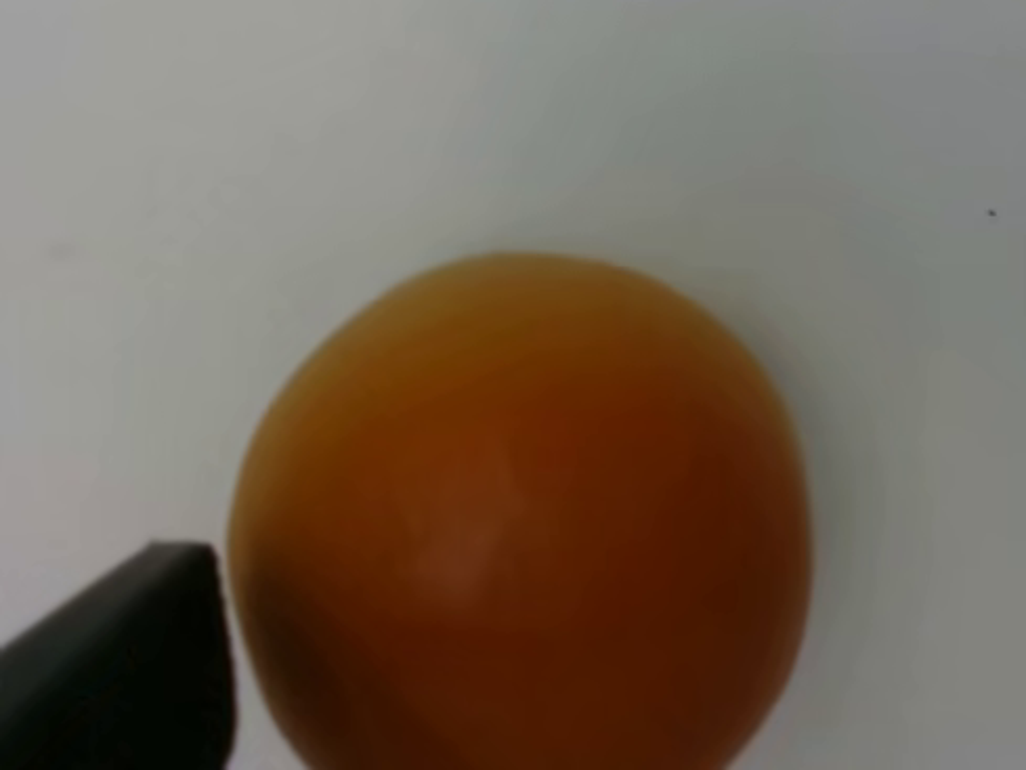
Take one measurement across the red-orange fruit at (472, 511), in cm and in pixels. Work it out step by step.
Actual size ≈ 6.2 cm
Endpoints: (233, 511), (806, 511)
Size in the image = 806 − 233 = 573 px
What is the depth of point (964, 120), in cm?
16.8
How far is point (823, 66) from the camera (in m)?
0.16
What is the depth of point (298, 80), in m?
0.16
